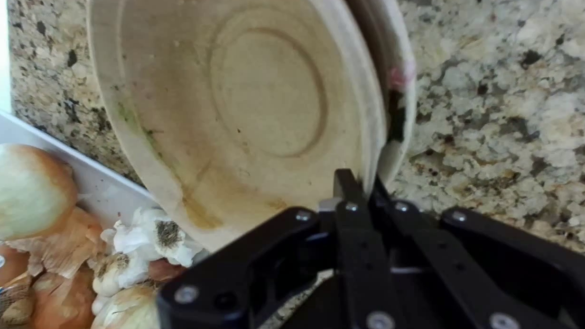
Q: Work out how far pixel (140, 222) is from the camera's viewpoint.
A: Roughly 12.6 inches.
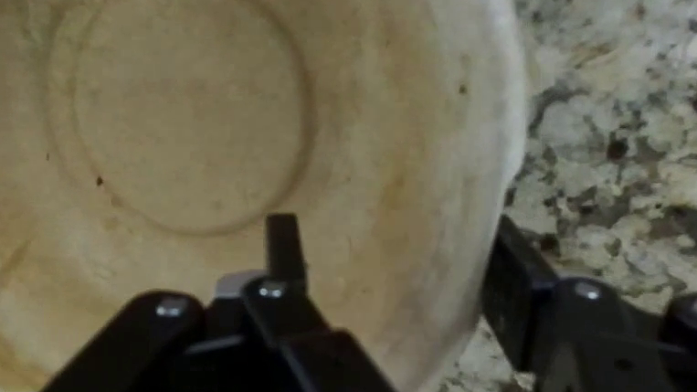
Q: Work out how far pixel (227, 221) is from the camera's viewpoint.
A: Roughly 9.2 inches.
